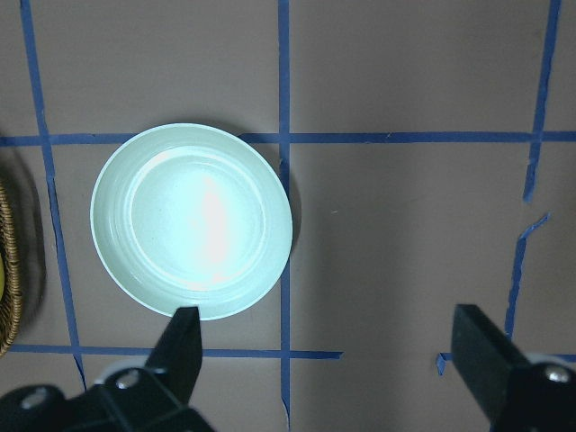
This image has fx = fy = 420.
Prompt: What's the left-right separation from the fingertips to the plate @ 191,220?
Response: Lining my fingers up with the plate @ 191,220 takes a sideways move of 12.2 cm to the left.

Prompt: How much farther forward along the approach axis is the plate @ 191,220 than the fingertips?
Response: The approach-axis offset between the TCP and the plate @ 191,220 is 26.3 cm.

